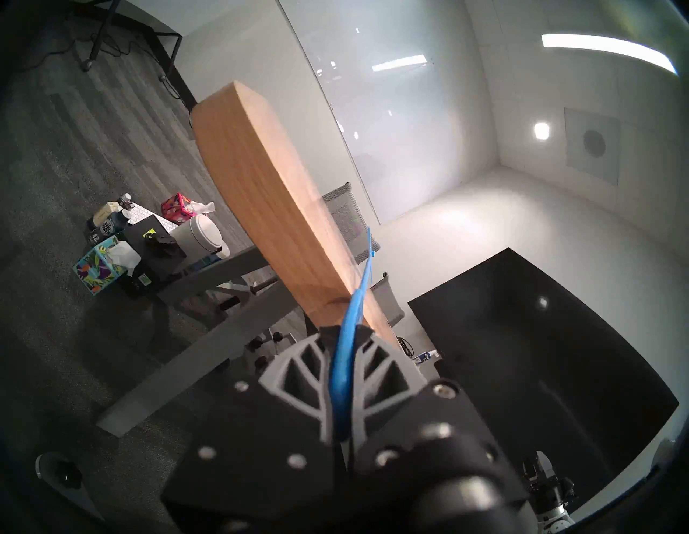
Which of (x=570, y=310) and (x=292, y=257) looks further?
(x=570, y=310)

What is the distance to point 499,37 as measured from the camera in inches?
81.22

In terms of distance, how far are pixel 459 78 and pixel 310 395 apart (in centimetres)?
349.9

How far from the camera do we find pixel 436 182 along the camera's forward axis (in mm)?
3184

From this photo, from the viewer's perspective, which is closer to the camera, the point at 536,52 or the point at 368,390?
the point at 368,390

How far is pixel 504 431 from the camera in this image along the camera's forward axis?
116.8 cm

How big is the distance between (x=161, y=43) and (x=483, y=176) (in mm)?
3795

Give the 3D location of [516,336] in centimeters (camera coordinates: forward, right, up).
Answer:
(150.4, 107.0, -44.0)

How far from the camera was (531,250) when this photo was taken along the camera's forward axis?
2060mm

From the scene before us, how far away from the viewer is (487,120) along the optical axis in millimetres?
2900

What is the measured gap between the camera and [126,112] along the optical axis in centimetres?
120.7

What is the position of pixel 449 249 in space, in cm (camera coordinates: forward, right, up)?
(249.5, 104.0, 14.7)

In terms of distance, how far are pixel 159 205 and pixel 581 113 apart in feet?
10.333

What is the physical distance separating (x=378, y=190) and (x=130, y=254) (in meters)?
2.716

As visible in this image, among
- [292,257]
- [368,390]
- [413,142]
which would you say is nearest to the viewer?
[368,390]

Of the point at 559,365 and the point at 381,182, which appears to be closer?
the point at 559,365

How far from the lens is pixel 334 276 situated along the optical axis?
0.171m

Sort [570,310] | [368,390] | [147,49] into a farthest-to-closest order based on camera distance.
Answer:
[147,49] > [570,310] > [368,390]

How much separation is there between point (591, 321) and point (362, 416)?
77.10 inches

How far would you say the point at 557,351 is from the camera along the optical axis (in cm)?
131.5

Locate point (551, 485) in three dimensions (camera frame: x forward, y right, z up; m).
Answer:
(0.437, 0.476, -0.503)

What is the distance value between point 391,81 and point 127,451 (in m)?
3.232

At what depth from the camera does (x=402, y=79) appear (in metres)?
2.493
